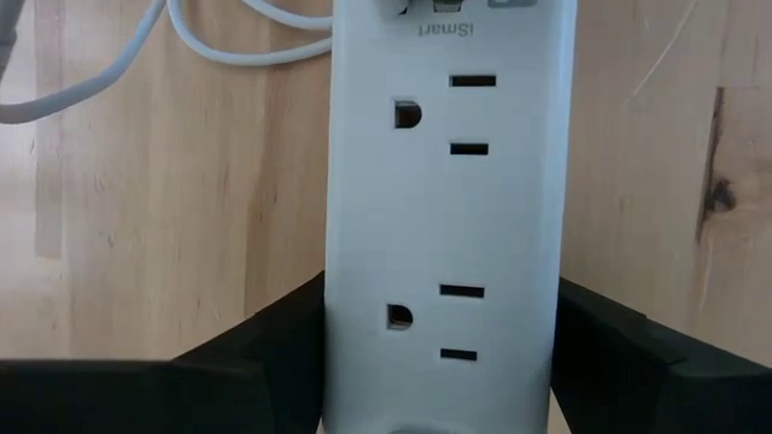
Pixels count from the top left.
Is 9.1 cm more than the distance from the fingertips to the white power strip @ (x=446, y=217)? Yes
